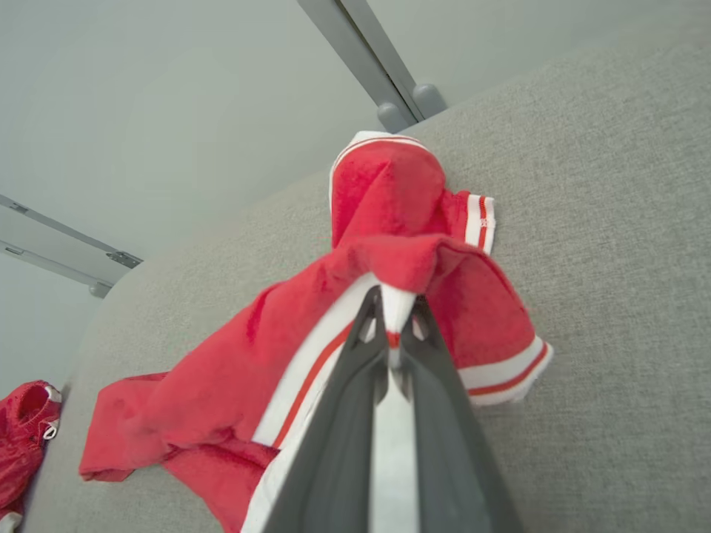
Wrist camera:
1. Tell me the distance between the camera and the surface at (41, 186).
The depth is 907 mm.
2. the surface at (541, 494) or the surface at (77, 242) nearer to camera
The surface at (541, 494) is closest.
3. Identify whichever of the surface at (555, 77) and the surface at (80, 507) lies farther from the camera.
That's the surface at (80, 507).
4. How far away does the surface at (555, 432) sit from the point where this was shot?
It's 147 mm away.
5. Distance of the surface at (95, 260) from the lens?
Its depth is about 1129 mm.
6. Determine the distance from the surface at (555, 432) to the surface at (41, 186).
I'd say 1162 mm.
